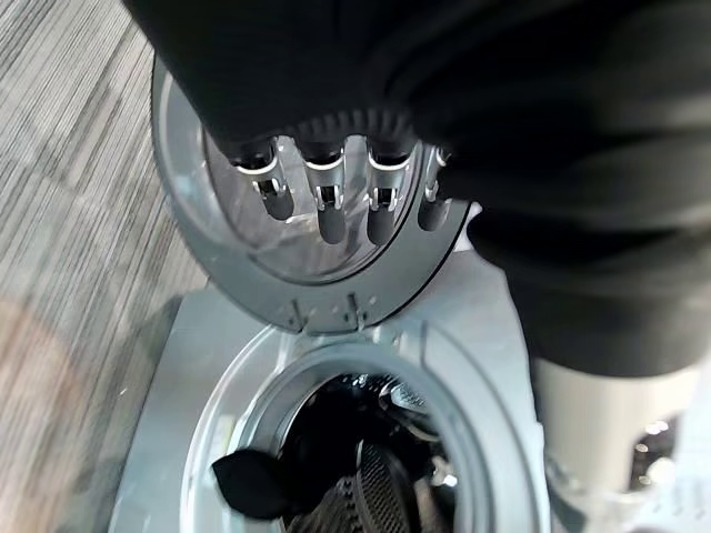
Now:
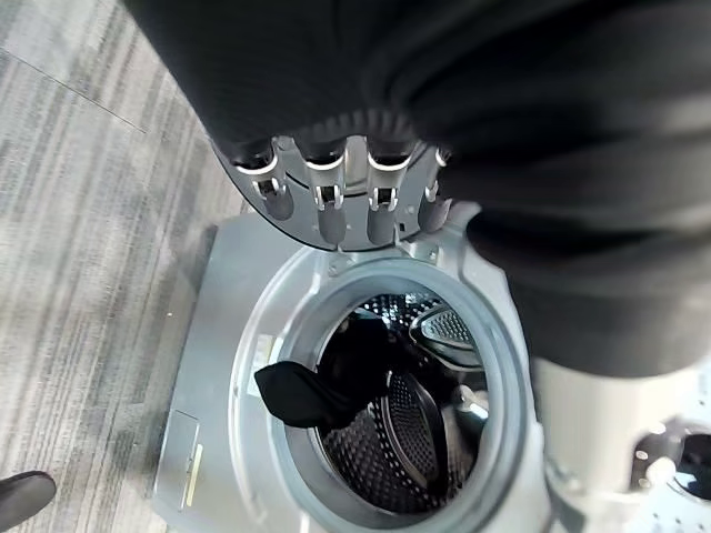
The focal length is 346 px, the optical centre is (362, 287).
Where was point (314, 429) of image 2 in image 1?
[279, 519]
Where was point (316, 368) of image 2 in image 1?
[280, 450]
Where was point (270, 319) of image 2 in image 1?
[232, 398]
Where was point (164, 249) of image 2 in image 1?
[123, 321]
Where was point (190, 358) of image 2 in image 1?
[142, 440]
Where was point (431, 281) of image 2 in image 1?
[395, 366]
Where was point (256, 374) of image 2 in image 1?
[214, 465]
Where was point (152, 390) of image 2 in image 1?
[98, 477]
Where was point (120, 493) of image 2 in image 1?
out of view
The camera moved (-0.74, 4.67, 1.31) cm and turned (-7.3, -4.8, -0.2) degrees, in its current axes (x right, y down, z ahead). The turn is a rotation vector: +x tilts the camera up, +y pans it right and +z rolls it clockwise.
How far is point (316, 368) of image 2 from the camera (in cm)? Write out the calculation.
Same point in image 1: (280, 450)
Lens distortion: small
Without the rotation = (280, 450) rotated by (7.3, 4.8, 0.2) degrees = (313, 397)
Disparity in y = 397 - 368 = 29 px
Pixels from centre = 397 - 287 = 110 px
Depth = (focal length · move down - pixels from centre · move ahead) / disparity = (346 · 4.67 - 110 · 1.31) / 29 = (1615.82 - 144.1) / 29 = 1471.72 / 29 = 50.7 cm
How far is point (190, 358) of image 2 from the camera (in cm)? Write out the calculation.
Same point in image 1: (142, 440)
Lens distortion: small
Without the rotation = (142, 440) rotated by (7.3, 4.8, 0.2) degrees = (189, 384)
Disparity in y = 384 - 358 = 26 px
Pixels from centre = 384 - 287 = 97 px
Depth = (focal length · move down - pixels from centre · move ahead) / disparity = (346 · 4.67 - 97 · 1.31) / 26 = (1615.82 - 127.07) / 26 = 1488.75 / 26 = 57.3 cm
